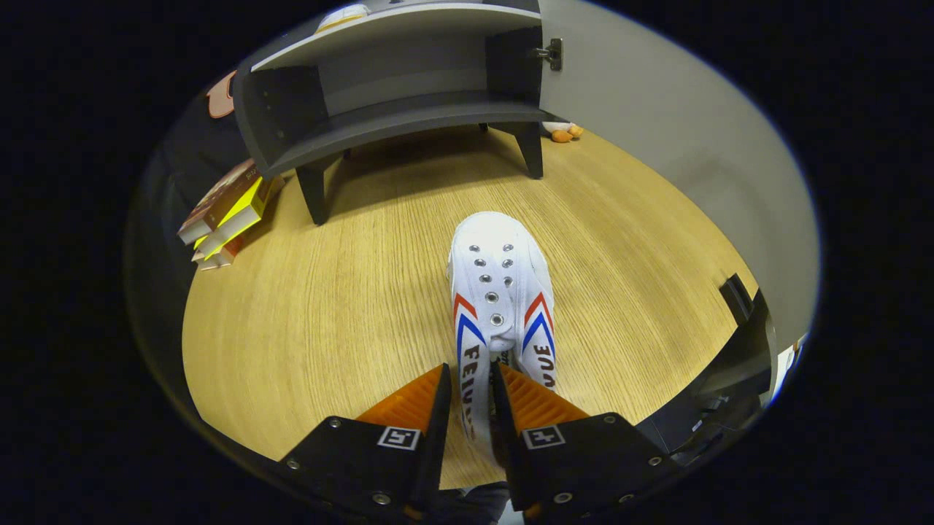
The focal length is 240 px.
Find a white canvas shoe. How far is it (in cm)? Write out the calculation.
Pixel: (520, 340)
Edge pixels: (455, 337), (553, 329)
Span in the image = √((553 − 455)² + (337 − 329)²) = 98 px
Real span ≈ 5.7 cm
Depth = focal length × real span ÷ span in the image = 240 × 5.7 ÷ 98 = 14.0 cm
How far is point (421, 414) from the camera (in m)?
0.088
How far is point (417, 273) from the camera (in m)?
0.208
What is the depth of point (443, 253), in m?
0.221
